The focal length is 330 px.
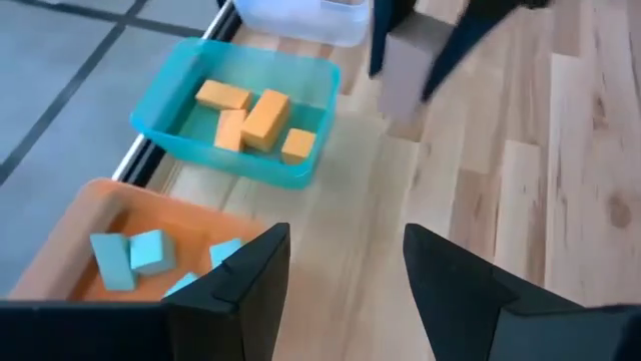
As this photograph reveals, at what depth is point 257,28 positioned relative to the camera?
1.451 ft

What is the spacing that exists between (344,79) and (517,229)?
0.25 meters

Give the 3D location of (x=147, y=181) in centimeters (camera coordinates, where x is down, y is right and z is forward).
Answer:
(-0.3, -19.2, 35.4)

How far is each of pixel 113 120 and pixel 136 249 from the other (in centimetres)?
150.2

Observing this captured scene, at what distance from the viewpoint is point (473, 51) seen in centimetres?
40.8

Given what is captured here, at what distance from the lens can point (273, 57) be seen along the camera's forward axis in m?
0.35

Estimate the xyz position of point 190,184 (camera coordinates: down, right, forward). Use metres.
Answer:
(0.000, -0.143, 0.350)

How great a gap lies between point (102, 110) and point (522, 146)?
176.6cm

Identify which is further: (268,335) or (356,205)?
(356,205)

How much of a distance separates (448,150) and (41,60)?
2.22 metres

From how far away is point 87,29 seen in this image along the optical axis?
1.81 m

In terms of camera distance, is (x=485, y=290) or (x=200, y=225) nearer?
(x=485, y=290)

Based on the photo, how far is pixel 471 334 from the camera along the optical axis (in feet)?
0.22

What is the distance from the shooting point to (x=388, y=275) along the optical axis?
297 millimetres

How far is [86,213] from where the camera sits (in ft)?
0.95

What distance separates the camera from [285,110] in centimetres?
36.1
